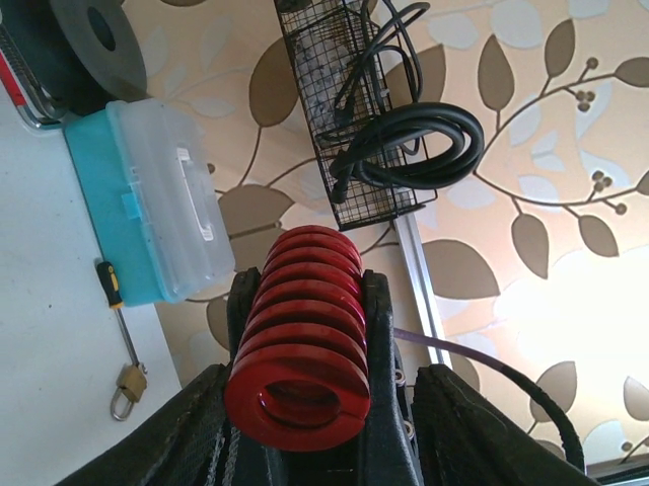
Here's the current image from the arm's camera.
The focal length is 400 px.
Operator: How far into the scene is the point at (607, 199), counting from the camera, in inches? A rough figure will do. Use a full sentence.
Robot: The point at (607, 199) appears at a camera distance of 24 in.
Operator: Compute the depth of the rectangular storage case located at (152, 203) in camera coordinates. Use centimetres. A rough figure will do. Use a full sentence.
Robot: The camera sees the rectangular storage case located at (152, 203) at a depth of 50 cm.
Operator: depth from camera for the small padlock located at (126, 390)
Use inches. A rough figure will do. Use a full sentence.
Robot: The small padlock located at (126, 390) appears at a camera distance of 19 in.
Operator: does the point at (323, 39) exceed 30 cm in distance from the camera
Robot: yes
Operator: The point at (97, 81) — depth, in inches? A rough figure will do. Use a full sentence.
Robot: The estimated depth of the point at (97, 81) from the camera is 19 in.
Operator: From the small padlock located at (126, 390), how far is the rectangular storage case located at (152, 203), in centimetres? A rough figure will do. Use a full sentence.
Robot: The real-world distance between the small padlock located at (126, 390) and the rectangular storage case located at (152, 203) is approximately 24 cm.
